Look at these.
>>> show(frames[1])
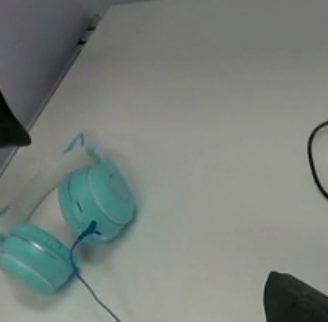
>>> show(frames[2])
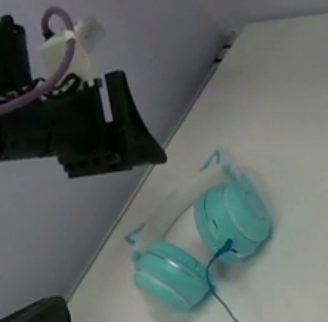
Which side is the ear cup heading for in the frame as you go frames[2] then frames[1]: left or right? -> left
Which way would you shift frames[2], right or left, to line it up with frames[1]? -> left
